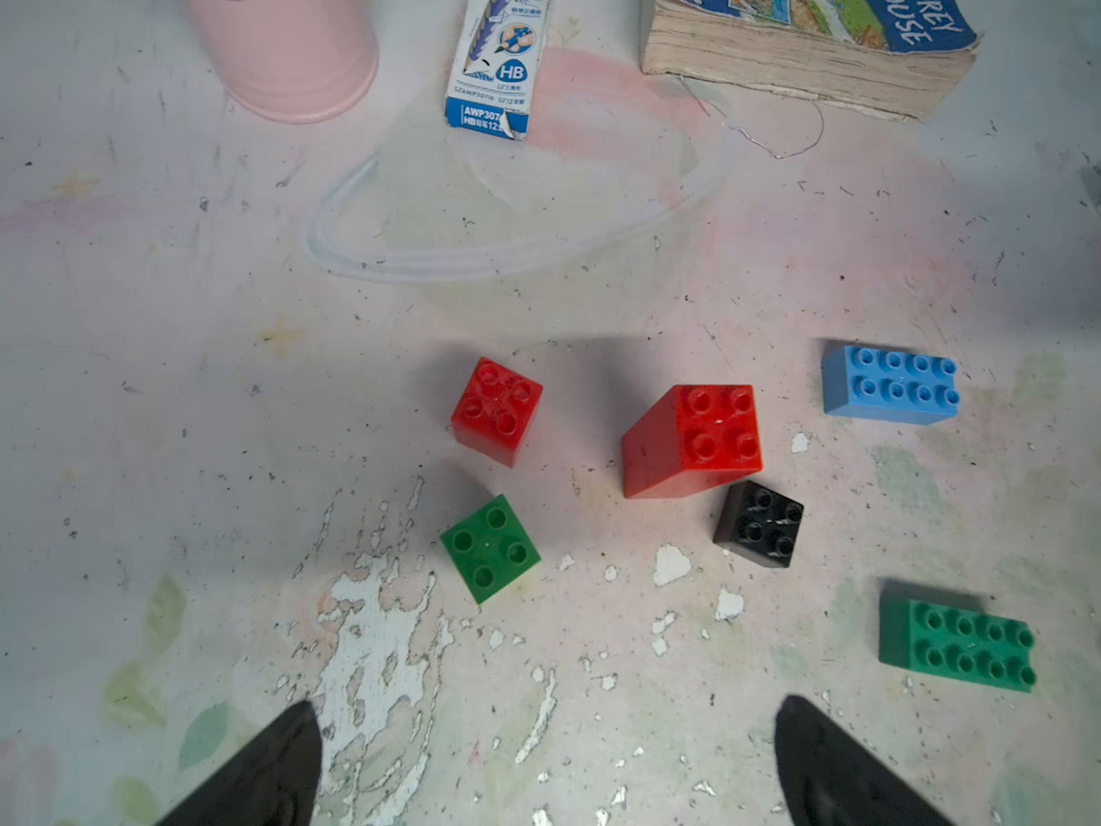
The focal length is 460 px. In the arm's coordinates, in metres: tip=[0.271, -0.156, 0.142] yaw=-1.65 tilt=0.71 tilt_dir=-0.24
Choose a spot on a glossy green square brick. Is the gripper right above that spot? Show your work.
Glossy green square brick: pixel (490, 548)
Spot straight below the gripper: (510, 620)
Error right in the picture ≈ -0.012 m
Error up in the picture ≈ 0.031 m
Picture right, in the arm's axes = (cos(yaw), sin(yaw)) = (cos(-1.65), sin(-1.65)) = (-0.079, -0.997)
Picture up, in the arm's axes = (-sin(yaw), cos(yaw)) = (0.997, -0.079)
Move = error right * picture right + error up * picture up = -0.012 * (-0.079, -0.997) + 0.031 * (0.997, -0.079) = (0.032, 0.010) m
Goal = tip + move = (0.271, -0.156) + (0.032, 0.010) = (0.303, -0.146) m
Distance to move = sqrt(0.032^2 + 0.010^2) = 0.034 m
Lined up (within 0.02 m)? 0.034 >= 0.02, so no
